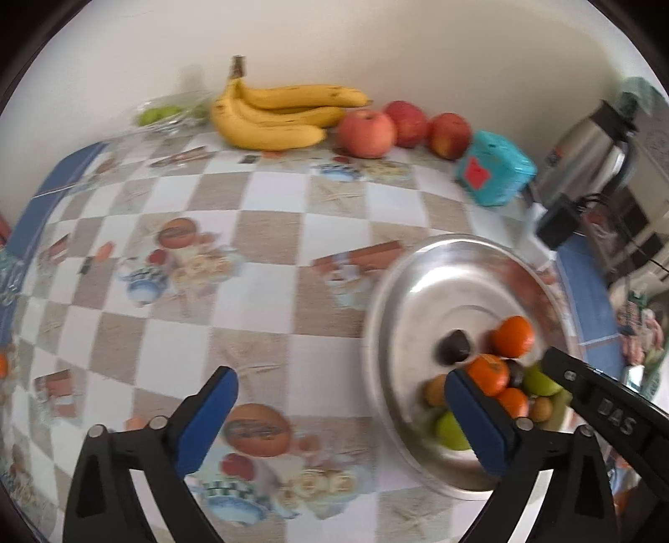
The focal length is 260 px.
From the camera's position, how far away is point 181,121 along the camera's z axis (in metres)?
0.251

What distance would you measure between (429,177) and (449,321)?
8.18 inches

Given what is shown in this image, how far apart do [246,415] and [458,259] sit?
0.756 feet

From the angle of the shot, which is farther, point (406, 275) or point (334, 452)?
point (406, 275)

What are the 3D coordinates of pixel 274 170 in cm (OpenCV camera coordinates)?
(-7.5, -14.6, 27.3)

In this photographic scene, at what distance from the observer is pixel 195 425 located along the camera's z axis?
6.8cm

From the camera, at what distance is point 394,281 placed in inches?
7.57

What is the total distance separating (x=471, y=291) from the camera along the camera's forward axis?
23.4 centimetres

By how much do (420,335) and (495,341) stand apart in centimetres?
7.7

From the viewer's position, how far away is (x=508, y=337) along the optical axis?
189 millimetres

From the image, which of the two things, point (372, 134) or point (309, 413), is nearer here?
point (309, 413)

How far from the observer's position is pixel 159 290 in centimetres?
19.4

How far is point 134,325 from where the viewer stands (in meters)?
0.177

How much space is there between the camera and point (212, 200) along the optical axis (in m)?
0.244

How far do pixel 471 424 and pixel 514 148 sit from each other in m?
0.354

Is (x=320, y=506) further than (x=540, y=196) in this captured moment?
No

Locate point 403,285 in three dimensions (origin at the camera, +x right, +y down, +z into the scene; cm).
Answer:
(5.3, -0.7, 20.5)

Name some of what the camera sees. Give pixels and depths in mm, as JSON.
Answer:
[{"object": "steel bowl", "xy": [422, 272], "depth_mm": 219}, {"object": "small brown fruit", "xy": [435, 391], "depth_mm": 174}]
